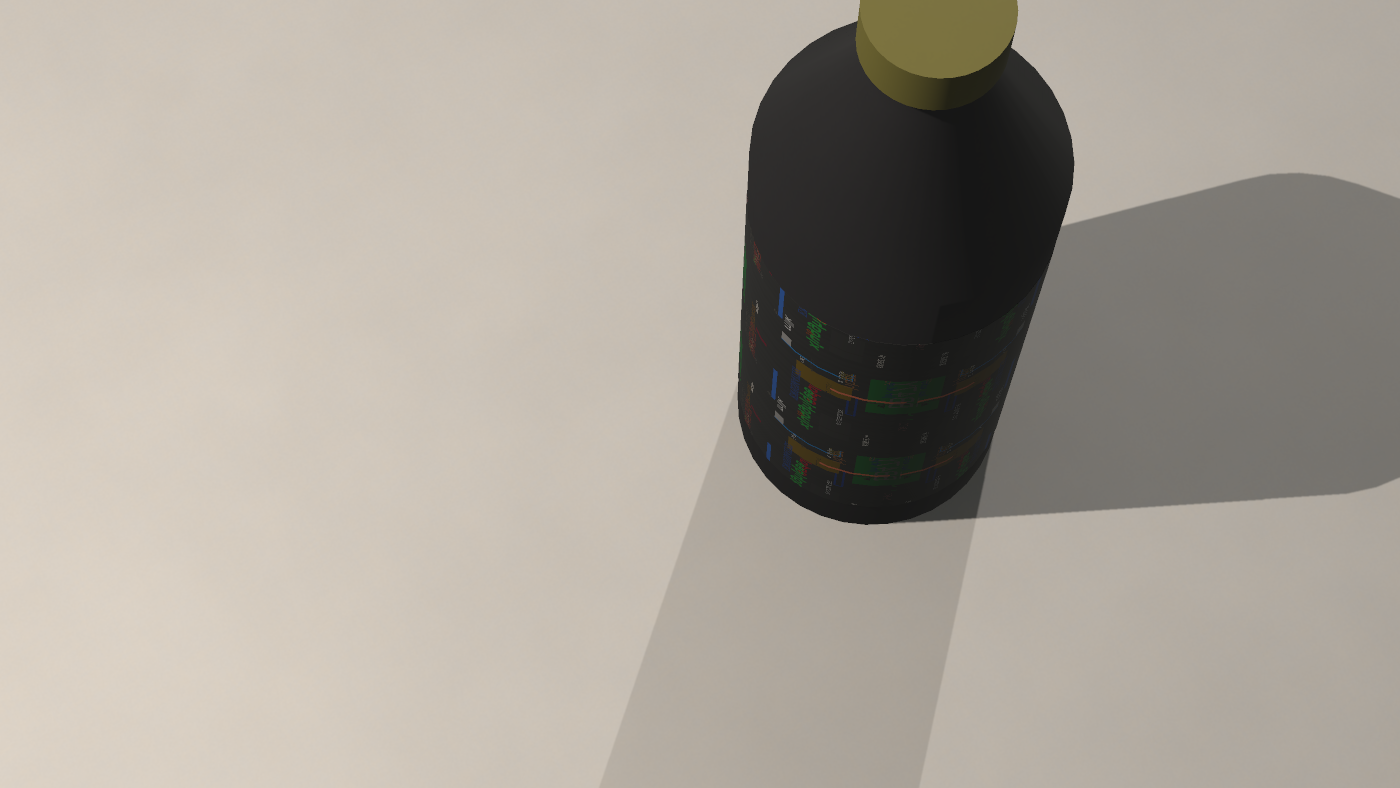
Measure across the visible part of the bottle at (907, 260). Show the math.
Actual size ≈ 6.7 cm
Opposite edges: (744, 253), (1047, 267)
Size in pixels = √((1047 - 744)² + (267 - 253)²) = 303 px
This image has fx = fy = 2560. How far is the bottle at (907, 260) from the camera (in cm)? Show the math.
Depth = focal length × actual size / size in pixels = 2560 × 6.7 / 303 = 56.6 cm
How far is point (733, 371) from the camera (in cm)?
68.3
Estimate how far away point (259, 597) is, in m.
0.66
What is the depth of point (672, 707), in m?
0.65
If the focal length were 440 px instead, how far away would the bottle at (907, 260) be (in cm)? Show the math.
Depth = focal length × actual size / size in pixels = 440 × 6.7 / 303 = 9.7 cm
